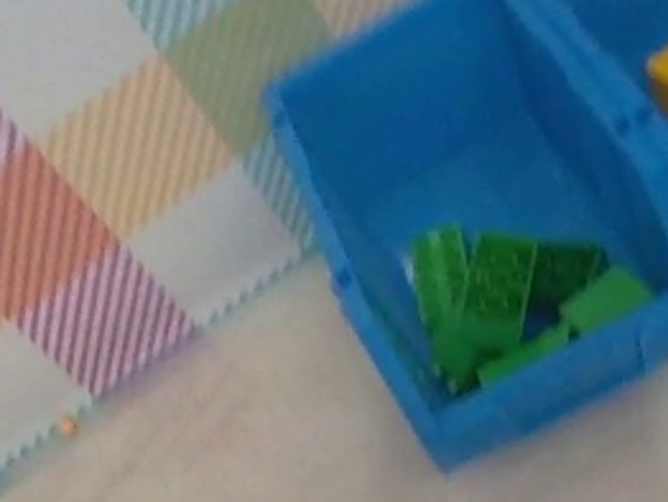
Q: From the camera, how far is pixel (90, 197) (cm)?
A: 60.0
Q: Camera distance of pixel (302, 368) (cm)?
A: 60.3
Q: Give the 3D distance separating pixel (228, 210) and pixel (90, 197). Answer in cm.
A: 8.9
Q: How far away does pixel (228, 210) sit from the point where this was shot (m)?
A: 0.644
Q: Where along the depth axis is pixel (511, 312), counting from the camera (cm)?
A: 50.6
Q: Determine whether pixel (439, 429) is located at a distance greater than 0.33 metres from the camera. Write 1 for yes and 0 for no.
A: 1
